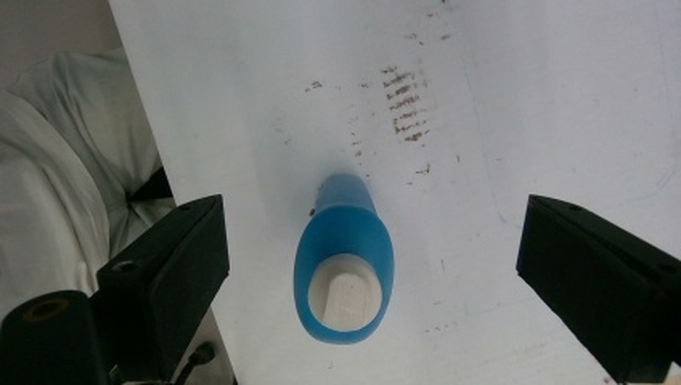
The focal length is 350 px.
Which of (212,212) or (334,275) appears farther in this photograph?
(334,275)

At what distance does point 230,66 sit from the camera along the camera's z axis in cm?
32.1

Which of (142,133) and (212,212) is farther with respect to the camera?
(142,133)

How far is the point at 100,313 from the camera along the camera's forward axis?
0.199 ft

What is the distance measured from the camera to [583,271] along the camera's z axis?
0.076 metres

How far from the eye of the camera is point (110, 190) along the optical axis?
18.91 inches

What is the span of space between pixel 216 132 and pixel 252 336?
0.209 metres

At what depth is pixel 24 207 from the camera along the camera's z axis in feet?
1.265

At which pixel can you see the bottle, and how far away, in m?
(344,260), 0.149 m

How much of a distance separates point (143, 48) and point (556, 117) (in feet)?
1.279

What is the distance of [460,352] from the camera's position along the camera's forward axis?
36.0 centimetres

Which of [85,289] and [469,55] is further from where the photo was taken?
[85,289]

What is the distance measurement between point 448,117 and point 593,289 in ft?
0.899

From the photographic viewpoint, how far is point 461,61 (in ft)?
1.050

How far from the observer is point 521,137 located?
0.330 m

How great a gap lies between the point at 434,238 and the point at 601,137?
0.185 metres

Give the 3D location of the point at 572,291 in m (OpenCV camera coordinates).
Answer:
(0.054, 0.023, 0.080)

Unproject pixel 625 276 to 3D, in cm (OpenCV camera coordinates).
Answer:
(5.4, 1.6, 6.5)
